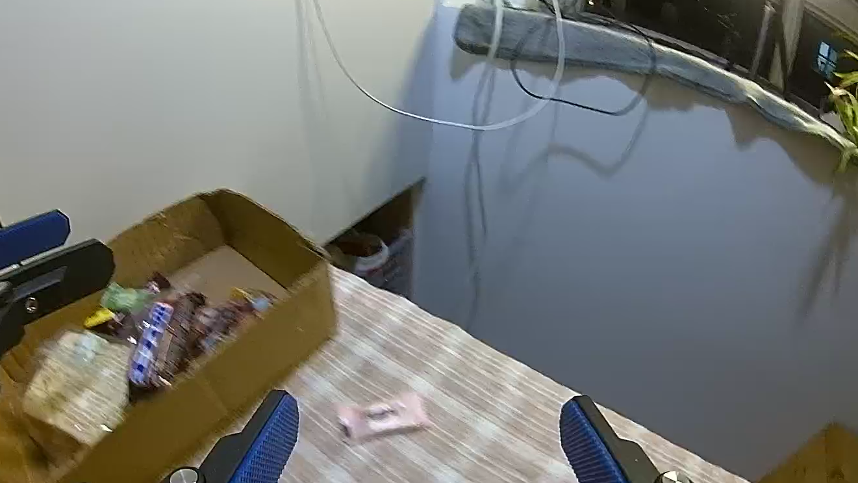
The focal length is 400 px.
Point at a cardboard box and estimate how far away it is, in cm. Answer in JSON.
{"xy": [219, 240], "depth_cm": 32.7}
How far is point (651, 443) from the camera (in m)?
0.212
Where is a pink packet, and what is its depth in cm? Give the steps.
Location: (399, 414)
Endpoints: (341, 424), (424, 408)
Size in the image = √((424 - 341)² + (424 - 408)²) = 85 px
True size ≈ 4.9 cm
Depth = focal length · true size / size in the image = 400 · 4.9 / 85 = 23.1 cm
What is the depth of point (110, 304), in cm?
23.9
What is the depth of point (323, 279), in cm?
23.1
